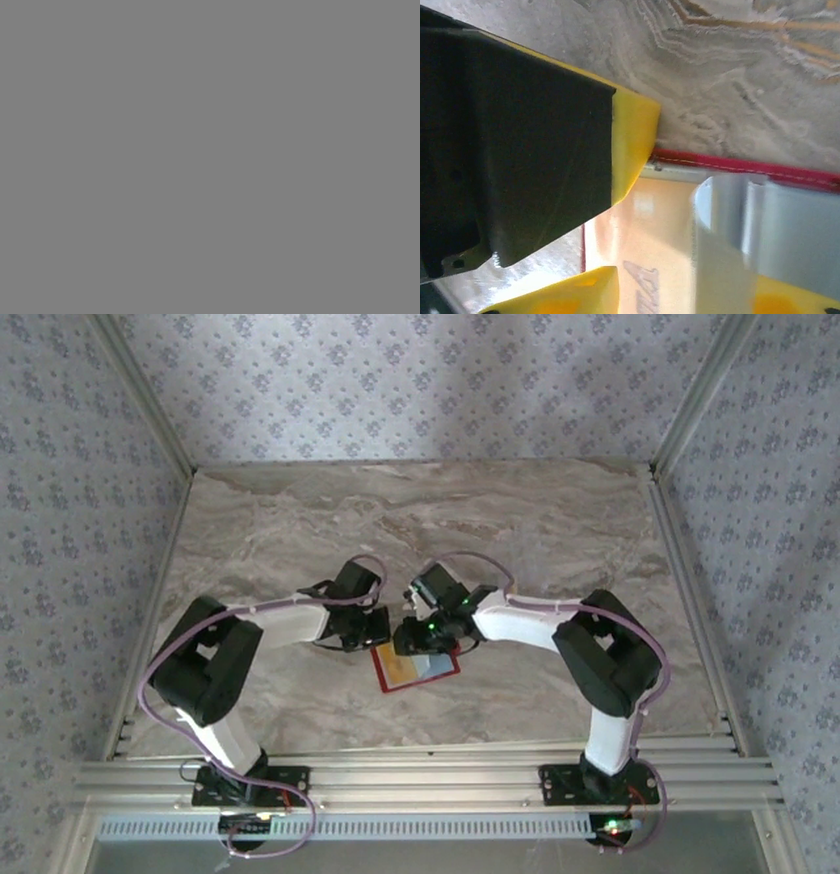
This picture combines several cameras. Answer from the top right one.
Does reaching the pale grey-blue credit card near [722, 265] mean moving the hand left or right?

Right

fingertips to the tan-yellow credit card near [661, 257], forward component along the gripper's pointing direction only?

2.8 centimetres

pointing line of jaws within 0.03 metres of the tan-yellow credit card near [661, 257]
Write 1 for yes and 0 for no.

1

